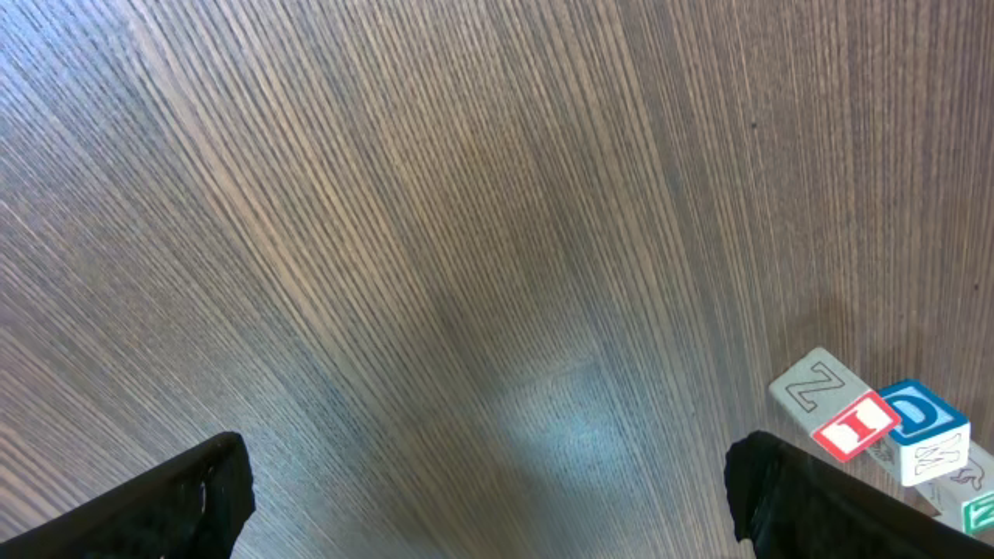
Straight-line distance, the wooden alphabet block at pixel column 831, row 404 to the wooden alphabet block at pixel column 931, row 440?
5.3 cm
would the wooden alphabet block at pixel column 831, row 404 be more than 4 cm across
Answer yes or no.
No
